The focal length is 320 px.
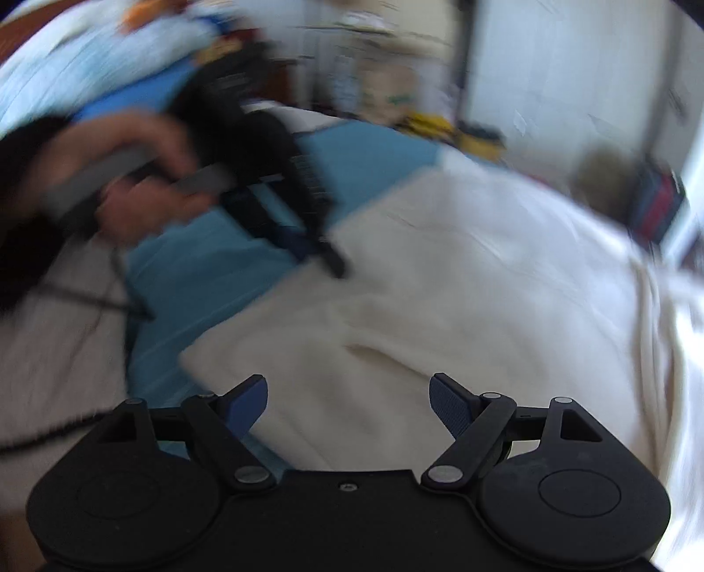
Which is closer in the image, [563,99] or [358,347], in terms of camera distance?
[358,347]

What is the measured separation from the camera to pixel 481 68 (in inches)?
50.37

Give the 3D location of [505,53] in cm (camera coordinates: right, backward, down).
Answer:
(80.7, -114.9, -129.8)

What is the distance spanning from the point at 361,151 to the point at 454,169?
178 mm

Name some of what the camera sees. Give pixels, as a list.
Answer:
- black cable (110,304)

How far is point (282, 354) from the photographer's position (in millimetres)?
208

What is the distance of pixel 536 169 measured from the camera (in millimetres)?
1490

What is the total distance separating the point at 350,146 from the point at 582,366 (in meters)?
0.52

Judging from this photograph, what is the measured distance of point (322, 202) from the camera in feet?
0.62

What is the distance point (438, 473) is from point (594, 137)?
1.95 metres

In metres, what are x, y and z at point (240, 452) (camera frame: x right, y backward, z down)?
(-0.023, -0.063, 0.031)

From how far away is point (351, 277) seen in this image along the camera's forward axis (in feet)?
0.88

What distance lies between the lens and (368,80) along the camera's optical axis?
1.36 m

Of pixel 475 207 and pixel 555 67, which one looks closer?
pixel 475 207

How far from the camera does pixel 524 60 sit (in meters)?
1.13

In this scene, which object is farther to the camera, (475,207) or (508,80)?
(508,80)

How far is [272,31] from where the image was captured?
130.9cm

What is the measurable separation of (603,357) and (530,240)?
0.16 metres
